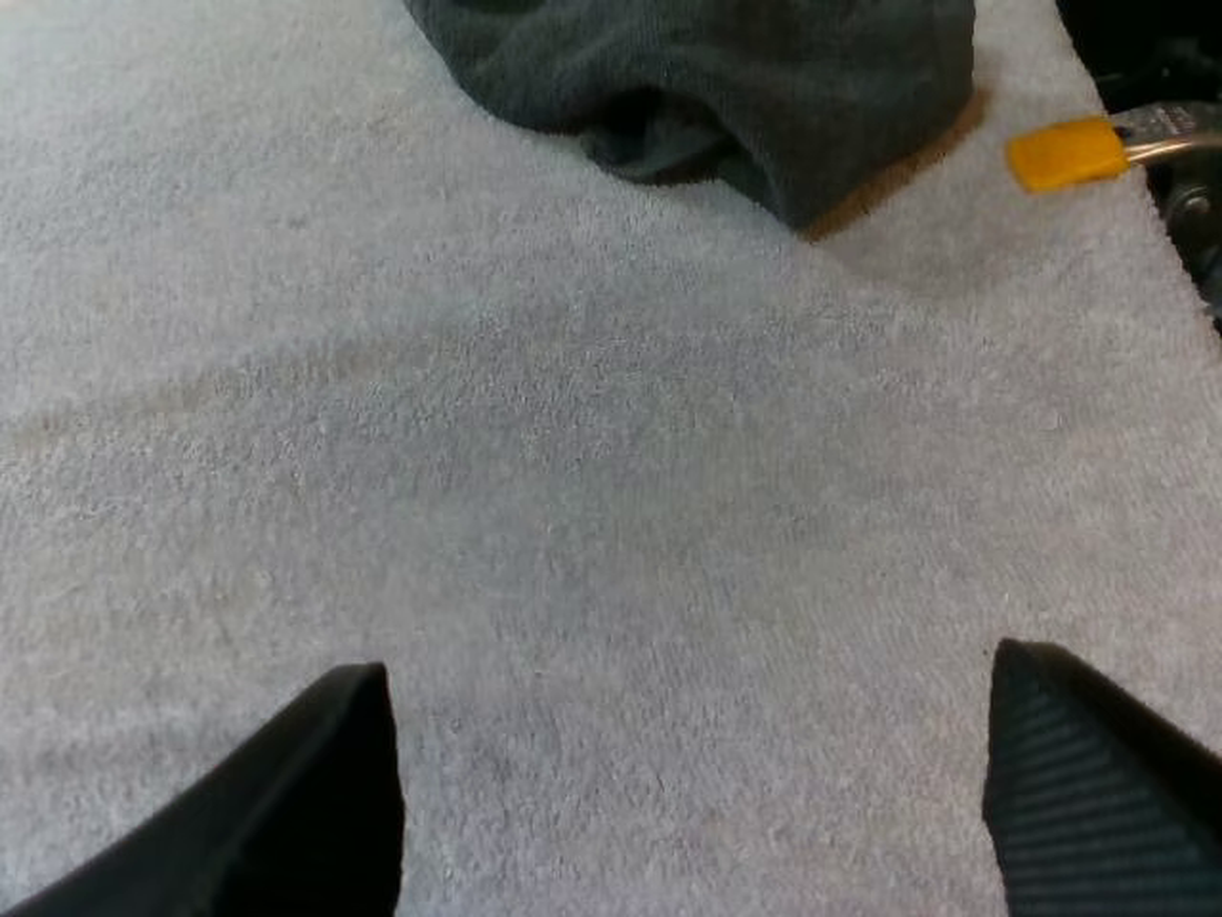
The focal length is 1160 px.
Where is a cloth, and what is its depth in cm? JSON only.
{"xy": [787, 96], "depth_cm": 38.3}
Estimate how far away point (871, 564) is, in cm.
31.5
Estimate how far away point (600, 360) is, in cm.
37.9
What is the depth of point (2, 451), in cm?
40.4
